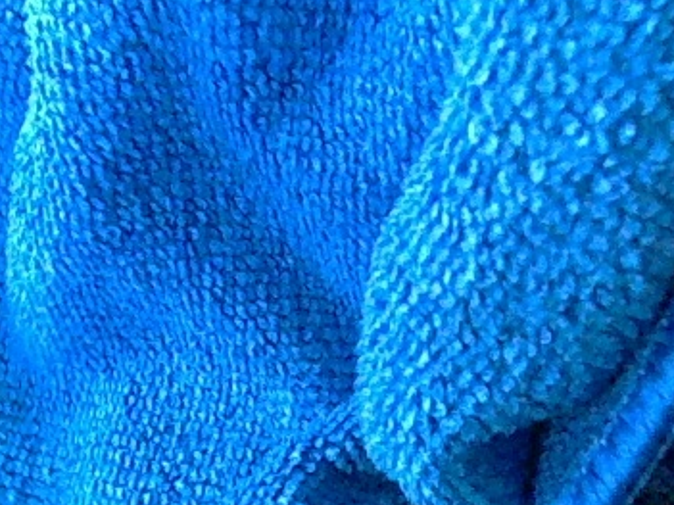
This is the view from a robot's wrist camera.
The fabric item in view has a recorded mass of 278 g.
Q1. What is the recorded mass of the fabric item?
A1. The recorded mass of the fabric item is 278 g.

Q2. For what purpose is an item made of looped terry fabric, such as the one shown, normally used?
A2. It is normally used for drying or wiping things.

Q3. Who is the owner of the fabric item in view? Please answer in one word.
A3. Unknown

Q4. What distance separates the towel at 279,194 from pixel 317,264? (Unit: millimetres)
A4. 9 mm

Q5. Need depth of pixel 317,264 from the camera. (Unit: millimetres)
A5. 93 mm

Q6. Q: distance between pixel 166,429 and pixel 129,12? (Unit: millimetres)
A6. 51 mm

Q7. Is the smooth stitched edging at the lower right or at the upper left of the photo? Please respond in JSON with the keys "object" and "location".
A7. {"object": "smooth stitched edging", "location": "lower right"}

